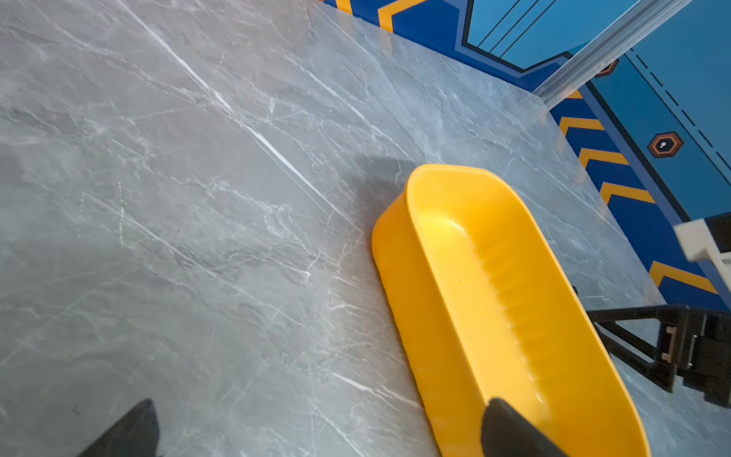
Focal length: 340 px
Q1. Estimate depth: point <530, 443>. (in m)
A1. 0.082 m

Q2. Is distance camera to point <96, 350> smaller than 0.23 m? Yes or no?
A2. yes

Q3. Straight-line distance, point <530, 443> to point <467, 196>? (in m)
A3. 0.276 m

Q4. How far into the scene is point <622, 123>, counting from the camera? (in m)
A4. 0.739 m

